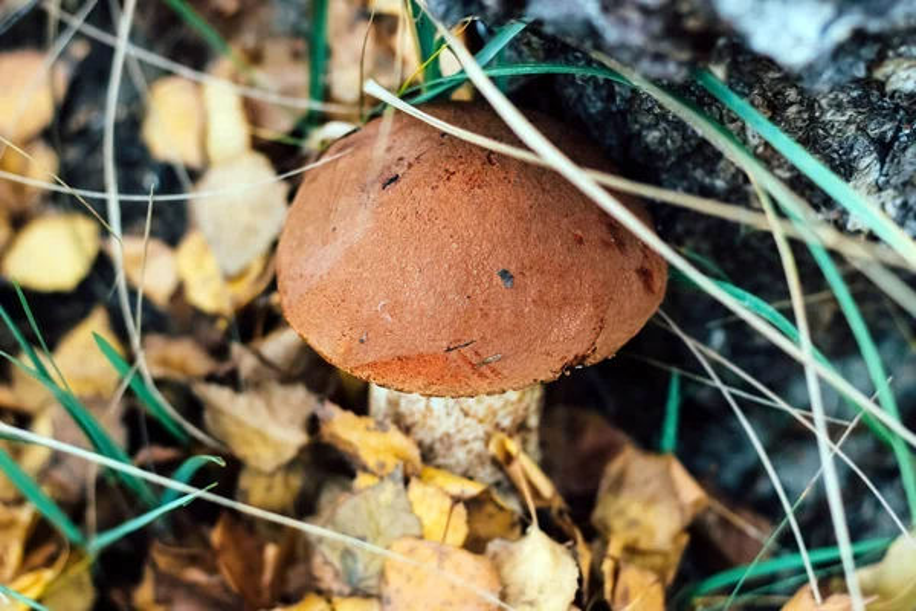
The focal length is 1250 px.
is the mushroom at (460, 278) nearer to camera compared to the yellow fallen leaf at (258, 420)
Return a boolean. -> true
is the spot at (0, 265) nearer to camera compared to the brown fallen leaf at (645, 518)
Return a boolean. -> false
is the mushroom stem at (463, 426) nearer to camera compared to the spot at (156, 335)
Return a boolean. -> true
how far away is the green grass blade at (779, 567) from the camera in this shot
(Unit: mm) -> The depth is 294 mm.
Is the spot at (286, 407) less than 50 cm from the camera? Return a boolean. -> true
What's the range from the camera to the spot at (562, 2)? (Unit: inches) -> Its depth is about 9.1 in.
